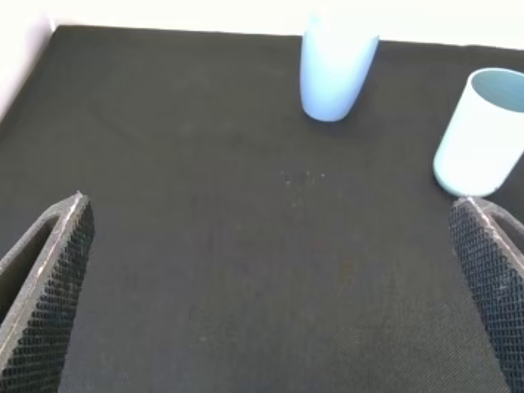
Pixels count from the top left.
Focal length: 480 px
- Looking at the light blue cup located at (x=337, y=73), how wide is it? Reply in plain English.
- To grasp the light blue cup located at (x=337, y=73), the gripper must open about 6.7cm.
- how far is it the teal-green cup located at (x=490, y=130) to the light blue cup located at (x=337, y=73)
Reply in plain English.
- The direct distance between the teal-green cup located at (x=490, y=130) and the light blue cup located at (x=337, y=73) works out to 15.7cm.
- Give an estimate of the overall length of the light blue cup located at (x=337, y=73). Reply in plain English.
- Physically, the light blue cup located at (x=337, y=73) is about 10.7cm in length.
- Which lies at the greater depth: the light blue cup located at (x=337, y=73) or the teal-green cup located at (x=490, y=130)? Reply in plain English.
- Of the pair the light blue cup located at (x=337, y=73) and the teal-green cup located at (x=490, y=130), the one farther out is the light blue cup.
